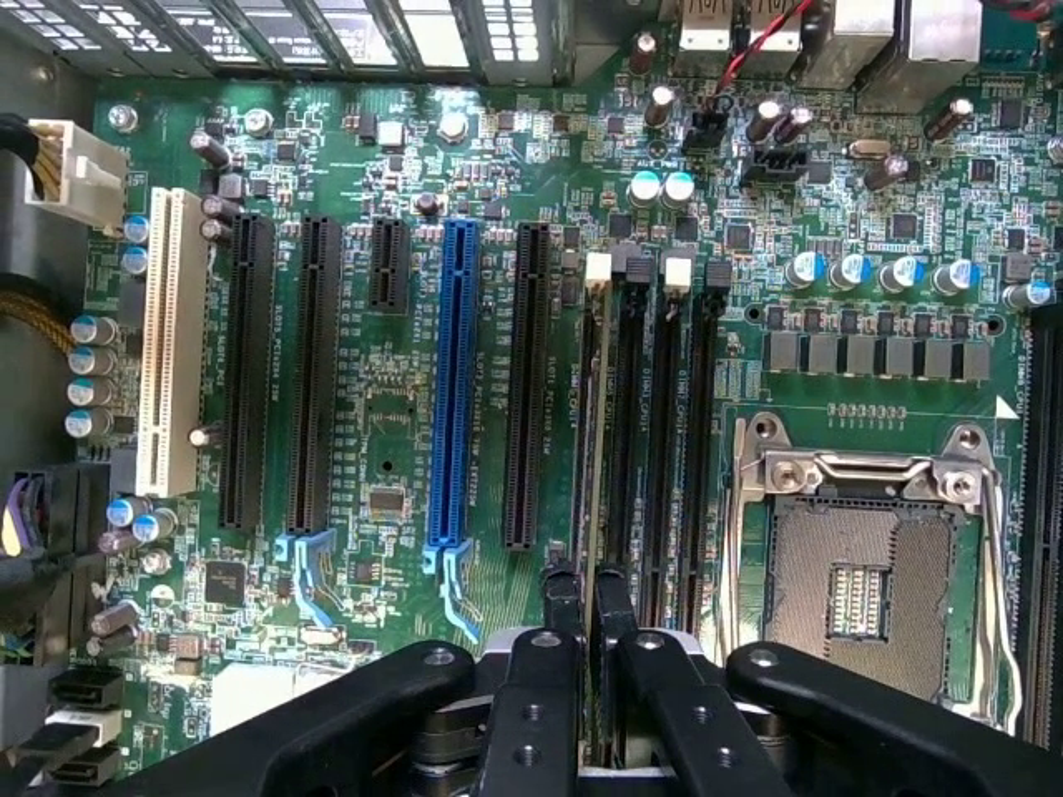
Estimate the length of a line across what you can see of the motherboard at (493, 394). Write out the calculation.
Real size ≈ 27.3 cm
Edge pixels: (71, 414), (1029, 370)
Size in pixels = sqrt((1029 - 71)^2 + (414 - 370)^2) = 959 px
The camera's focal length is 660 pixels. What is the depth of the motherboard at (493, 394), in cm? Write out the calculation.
Distance = focal length * real size / size in pixels = 660 * 27.3 / 959 = 18.8 cm
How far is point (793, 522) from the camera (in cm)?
18.3
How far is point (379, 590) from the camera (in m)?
0.192
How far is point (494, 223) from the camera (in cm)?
19.1
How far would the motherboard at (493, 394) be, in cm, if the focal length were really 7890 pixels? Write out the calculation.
Distance = focal length * real size / size in pixels = 7890 * 27.3 / 959 = 224.6 cm
